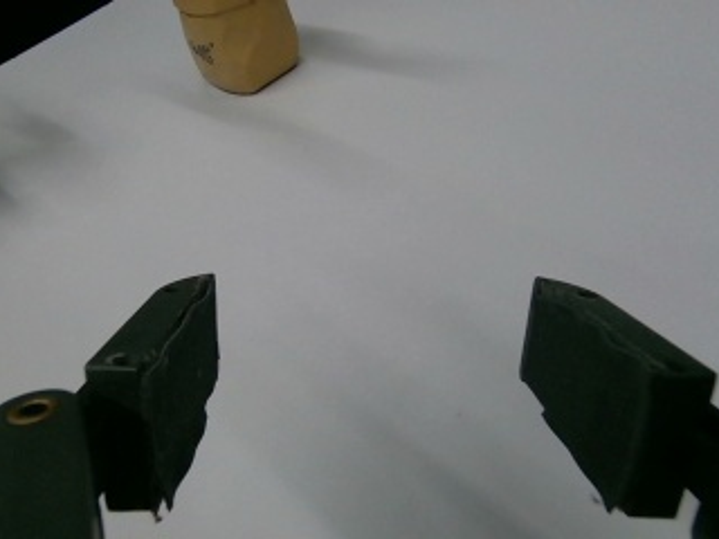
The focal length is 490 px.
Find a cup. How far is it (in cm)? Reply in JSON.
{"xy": [237, 41], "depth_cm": 32.4}
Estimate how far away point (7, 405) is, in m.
0.07
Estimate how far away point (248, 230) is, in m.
0.26
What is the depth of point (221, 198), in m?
0.28
